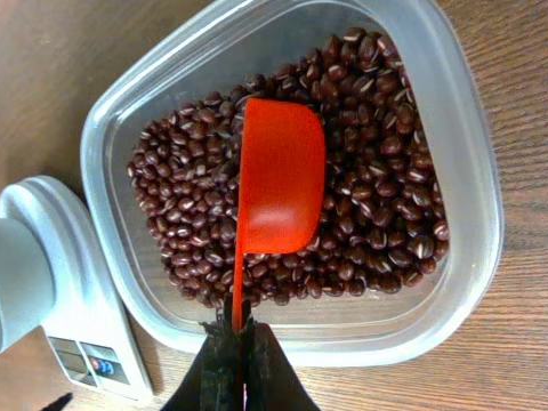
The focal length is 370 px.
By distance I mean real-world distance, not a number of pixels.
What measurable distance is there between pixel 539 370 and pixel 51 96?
15.06 inches

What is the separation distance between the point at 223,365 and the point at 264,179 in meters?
0.060

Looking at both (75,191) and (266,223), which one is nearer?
(266,223)

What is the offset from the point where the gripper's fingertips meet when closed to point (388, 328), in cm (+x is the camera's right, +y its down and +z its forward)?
(4.0, 0.1, 1.4)

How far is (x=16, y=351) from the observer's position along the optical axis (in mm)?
536

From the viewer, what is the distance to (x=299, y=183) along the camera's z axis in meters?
0.120

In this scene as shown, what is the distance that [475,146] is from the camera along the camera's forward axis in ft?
0.283

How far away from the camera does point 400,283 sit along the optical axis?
0.413 ft

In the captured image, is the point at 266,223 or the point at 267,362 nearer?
the point at 267,362

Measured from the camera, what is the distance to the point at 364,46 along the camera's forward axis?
11.7 cm

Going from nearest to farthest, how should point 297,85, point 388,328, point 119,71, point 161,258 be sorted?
point 388,328
point 297,85
point 161,258
point 119,71

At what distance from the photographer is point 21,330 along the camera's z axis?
28.1cm

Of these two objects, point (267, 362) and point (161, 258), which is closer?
point (267, 362)

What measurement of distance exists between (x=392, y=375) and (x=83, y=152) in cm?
18.6

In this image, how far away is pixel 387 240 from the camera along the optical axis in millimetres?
127

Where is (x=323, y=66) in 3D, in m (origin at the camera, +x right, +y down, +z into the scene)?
(0.017, -0.049, 0.132)

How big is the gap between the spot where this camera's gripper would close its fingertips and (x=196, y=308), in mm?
84

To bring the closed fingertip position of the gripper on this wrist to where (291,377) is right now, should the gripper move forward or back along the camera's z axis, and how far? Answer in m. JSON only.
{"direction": "back", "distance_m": 0.029}

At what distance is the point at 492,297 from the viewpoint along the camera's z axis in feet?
0.516

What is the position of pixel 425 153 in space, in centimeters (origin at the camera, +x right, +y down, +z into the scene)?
(4.5, -1.6, 11.4)

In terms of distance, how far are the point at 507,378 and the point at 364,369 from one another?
6.4 cm

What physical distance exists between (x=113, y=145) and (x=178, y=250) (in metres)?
0.058

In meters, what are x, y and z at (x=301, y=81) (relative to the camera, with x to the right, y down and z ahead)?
(0.010, -0.046, 0.137)

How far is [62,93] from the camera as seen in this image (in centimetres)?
30.7

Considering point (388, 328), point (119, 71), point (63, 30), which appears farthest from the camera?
point (63, 30)

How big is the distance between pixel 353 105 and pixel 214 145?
0.060 meters

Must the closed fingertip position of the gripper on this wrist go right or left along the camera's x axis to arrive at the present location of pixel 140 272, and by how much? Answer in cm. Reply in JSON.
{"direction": "left", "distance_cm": 5.8}
